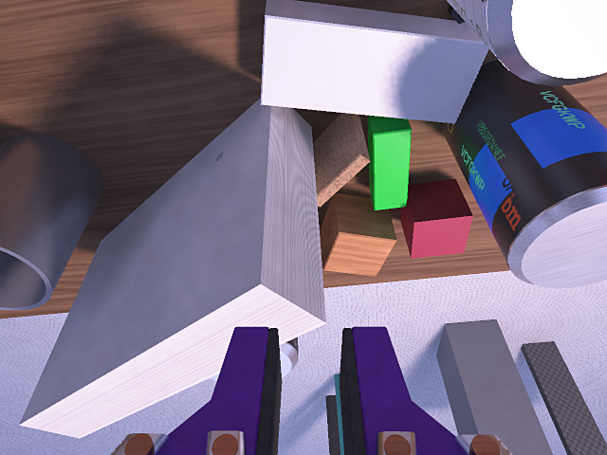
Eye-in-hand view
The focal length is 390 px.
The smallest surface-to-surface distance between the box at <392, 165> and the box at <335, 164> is 6 mm.
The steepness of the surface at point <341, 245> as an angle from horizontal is 0 deg.
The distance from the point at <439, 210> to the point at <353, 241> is 64 mm.
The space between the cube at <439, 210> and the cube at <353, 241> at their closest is 12 mm.
